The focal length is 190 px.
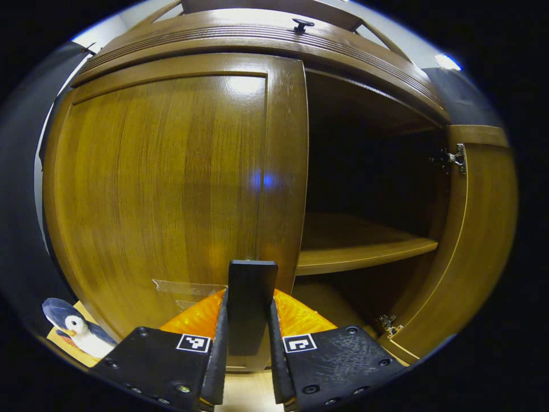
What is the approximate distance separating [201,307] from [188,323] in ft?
0.07

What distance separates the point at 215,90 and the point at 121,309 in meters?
0.30

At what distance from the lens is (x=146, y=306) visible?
140mm

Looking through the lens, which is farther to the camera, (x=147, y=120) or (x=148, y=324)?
(x=148, y=324)

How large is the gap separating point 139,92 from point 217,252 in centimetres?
17.2

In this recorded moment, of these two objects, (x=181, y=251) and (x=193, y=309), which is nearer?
(x=193, y=309)

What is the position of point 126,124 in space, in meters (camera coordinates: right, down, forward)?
(-0.116, -0.076, 0.097)

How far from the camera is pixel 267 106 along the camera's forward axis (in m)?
0.12

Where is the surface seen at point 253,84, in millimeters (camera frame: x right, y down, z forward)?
(-13, -107, 112)

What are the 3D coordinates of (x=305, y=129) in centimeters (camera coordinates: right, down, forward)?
(2.4, -6.4, 12.4)

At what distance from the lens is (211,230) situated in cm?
13.6

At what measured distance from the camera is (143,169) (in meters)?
0.11

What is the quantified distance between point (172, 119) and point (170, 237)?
0.11m

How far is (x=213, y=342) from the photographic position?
60mm

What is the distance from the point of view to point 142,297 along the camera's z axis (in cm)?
13.6

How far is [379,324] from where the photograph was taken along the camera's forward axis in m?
0.29

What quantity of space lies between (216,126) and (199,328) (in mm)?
149

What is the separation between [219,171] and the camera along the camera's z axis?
12.6 centimetres

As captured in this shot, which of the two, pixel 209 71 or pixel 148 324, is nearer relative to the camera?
pixel 209 71

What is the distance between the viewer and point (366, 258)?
0.17m

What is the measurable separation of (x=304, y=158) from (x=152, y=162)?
114 mm
